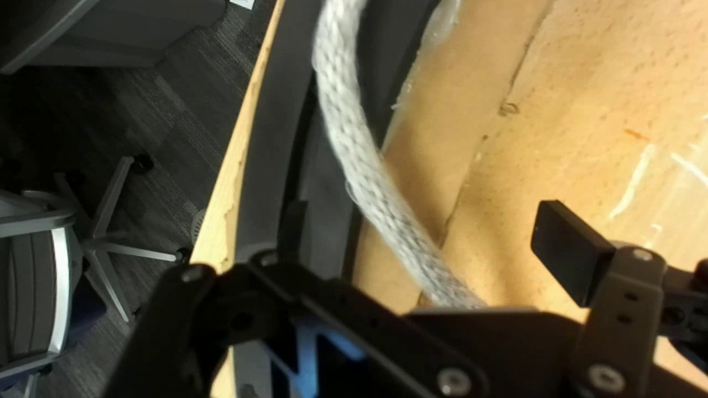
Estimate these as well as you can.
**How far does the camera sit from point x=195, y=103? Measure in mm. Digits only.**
1249

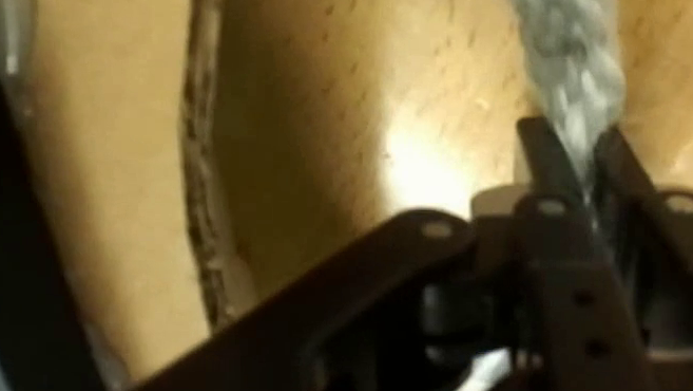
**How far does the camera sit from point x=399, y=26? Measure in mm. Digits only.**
160

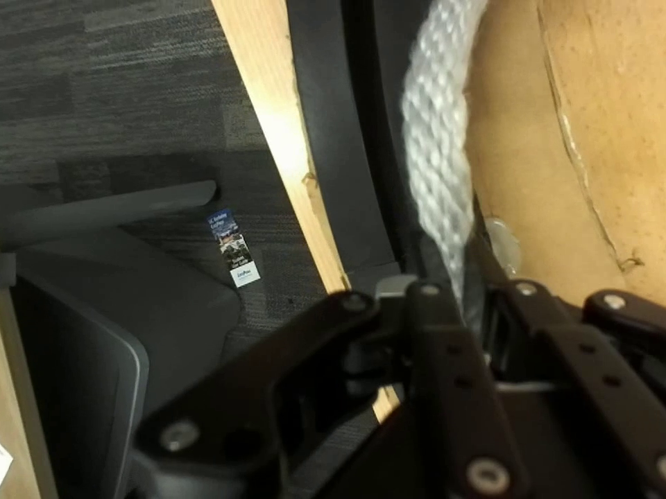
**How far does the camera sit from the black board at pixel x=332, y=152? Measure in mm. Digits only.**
214

